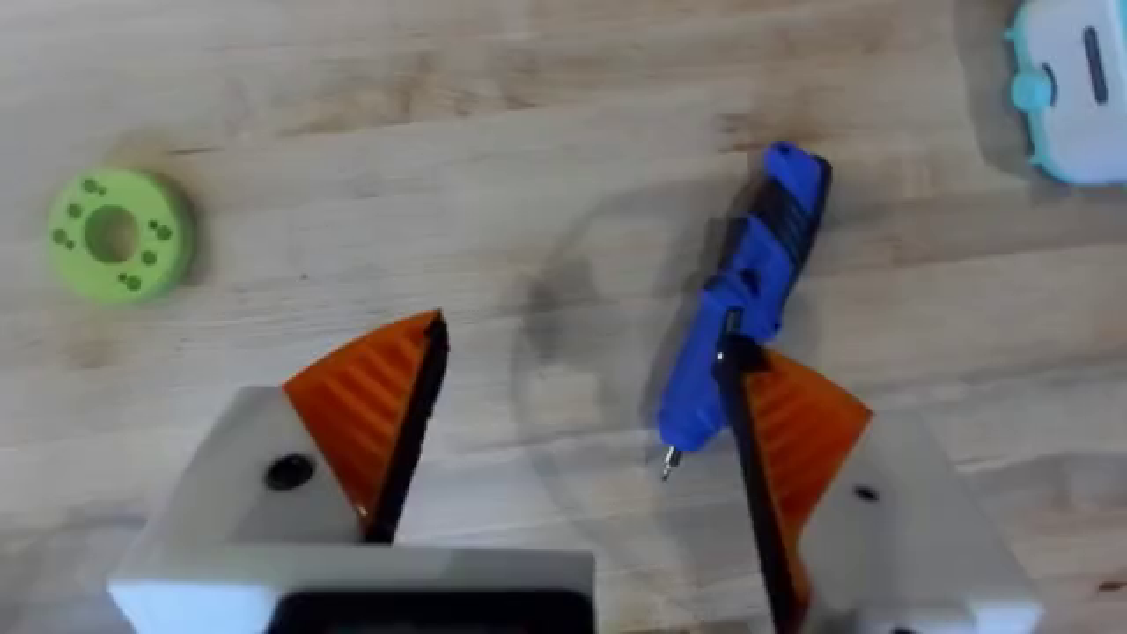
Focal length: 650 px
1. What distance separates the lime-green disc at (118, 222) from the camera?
about 0.433 metres
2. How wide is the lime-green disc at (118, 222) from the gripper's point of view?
about 0.092 metres
